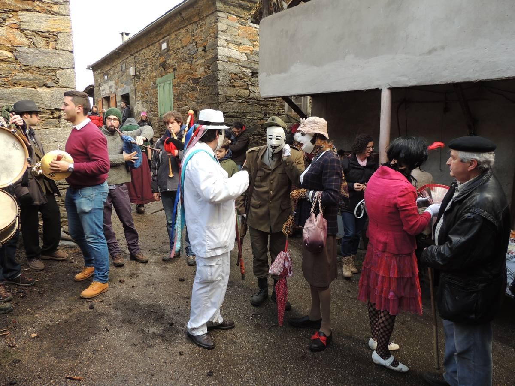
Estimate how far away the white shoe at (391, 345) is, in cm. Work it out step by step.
Edges: (367, 342), (399, 349)
Actual size parallel to the image plane ≈ 27.1 cm
Size in the image = √((399 − 367)² + (349 − 342)²) = 33 px
Focal length ≈ 340 px
Distance from the camera = focal length × actual size / size in the image = 340 × 27.1 / 33 = 279.2 cm
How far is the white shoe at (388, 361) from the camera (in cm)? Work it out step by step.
Edges: (371, 354), (408, 369)
Actual size parallel to the image plane ≈ 30.7 cm
Size in the image = √((408 − 371)² + (369 − 354)²) = 40 px
Distance from the camera = focal length × actual size / size in the image = 340 × 30.7 / 40 = 260.9 cm
